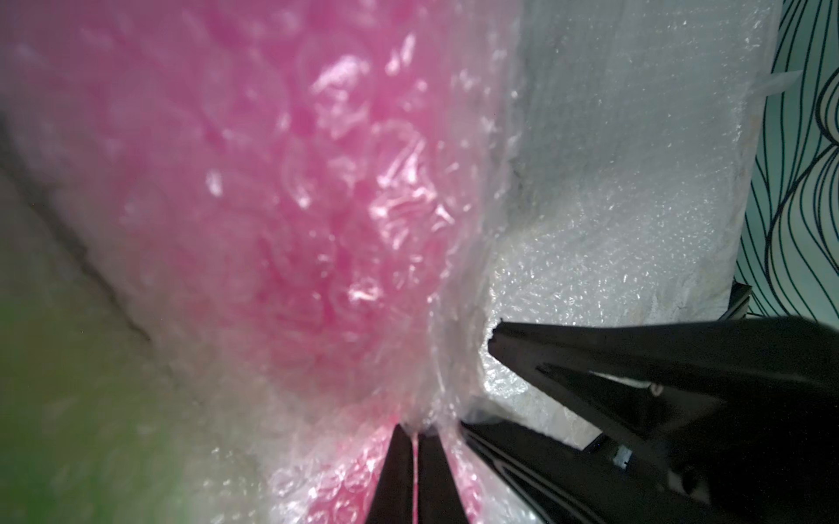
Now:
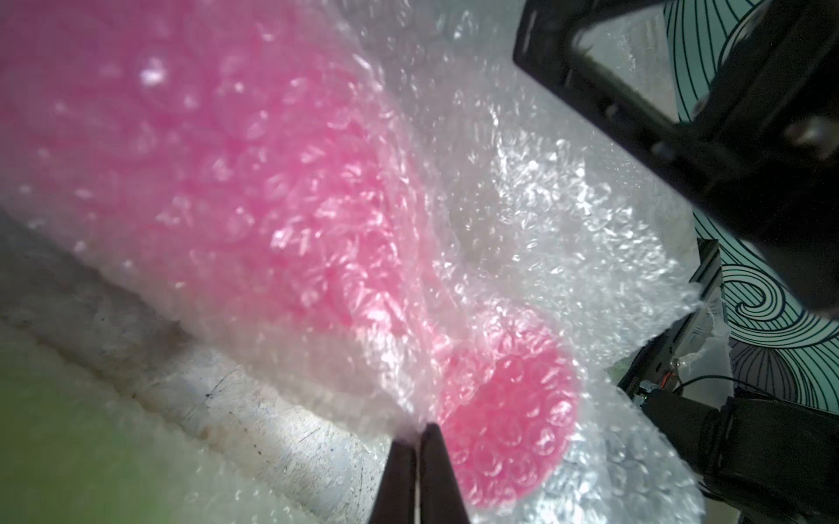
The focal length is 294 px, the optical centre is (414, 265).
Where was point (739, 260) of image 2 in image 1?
[759, 315]
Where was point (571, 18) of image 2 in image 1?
moved
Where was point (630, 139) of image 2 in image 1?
moved
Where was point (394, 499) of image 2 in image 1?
on the gripper
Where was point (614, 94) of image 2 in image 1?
moved
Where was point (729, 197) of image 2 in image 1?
moved
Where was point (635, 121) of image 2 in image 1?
moved
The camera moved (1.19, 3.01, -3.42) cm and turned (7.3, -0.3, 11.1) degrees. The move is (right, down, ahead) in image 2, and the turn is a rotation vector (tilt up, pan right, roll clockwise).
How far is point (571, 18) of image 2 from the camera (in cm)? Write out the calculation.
In image 1: it moved, so can't triangulate
Depth by eye ≈ 8.0 cm
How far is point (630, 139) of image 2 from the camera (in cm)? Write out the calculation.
In image 1: it moved, so can't triangulate
Depth by eye ≈ 8.5 cm
